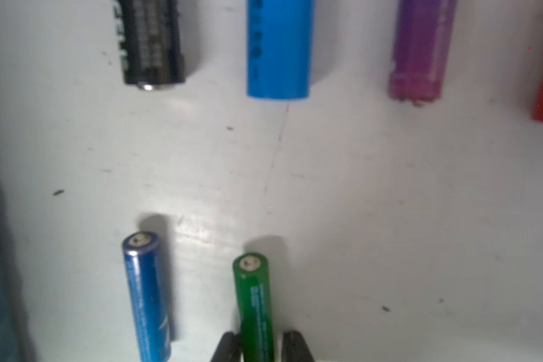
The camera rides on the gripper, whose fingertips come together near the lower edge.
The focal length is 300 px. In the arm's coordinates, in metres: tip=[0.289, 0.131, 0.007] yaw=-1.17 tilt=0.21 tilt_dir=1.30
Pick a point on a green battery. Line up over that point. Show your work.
Green battery: pixel (254, 306)
Where the gripper would land: (255, 350)
Gap right in the image ~ 0.000 m
Gap up in the image ~ 0.021 m
Image right, in the arm's axes = (cos(yaw), sin(yaw)) = (cos(-1.17), sin(-1.17)) = (0.390, -0.921)
Image up, in the arm's axes = (-sin(yaw), cos(yaw)) = (0.921, 0.390)
Move = gap right * image right + gap up * image up = 0.000 * (0.390, -0.921) + 0.021 * (0.921, 0.390) = (0.019, 0.008) m
Target = tip + move = (0.289, 0.131) + (0.019, 0.008) = (0.308, 0.139) m
Length of the move = sqrt(0.019**2 + 0.008**2) = 0.021 m
Lined up to begin with (within 0.02 m)? 0.021 >= 0.02, so no
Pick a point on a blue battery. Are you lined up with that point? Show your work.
Blue battery: pixel (147, 298)
Where the gripper would land: (255, 350)
Gap right in the image ~ -0.032 m
Gap up in the image ~ 0.020 m
Image right, in the arm's axes = (cos(yaw), sin(yaw)) = (cos(-1.17), sin(-1.17)) = (0.390, -0.921)
Image up, in the arm's axes = (-sin(yaw), cos(yaw)) = (0.921, 0.390)
Move = gap right * image right + gap up * image up = -0.032 * (0.390, -0.921) + 0.020 * (0.921, 0.390) = (0.006, 0.037) m
Target = tip + move = (0.289, 0.131) + (0.006, 0.037) = (0.295, 0.168) m
Length of the move = sqrt(0.006**2 + 0.037**2) = 0.037 m
Lined up (within 0.02 m)? 0.037 >= 0.02, so no
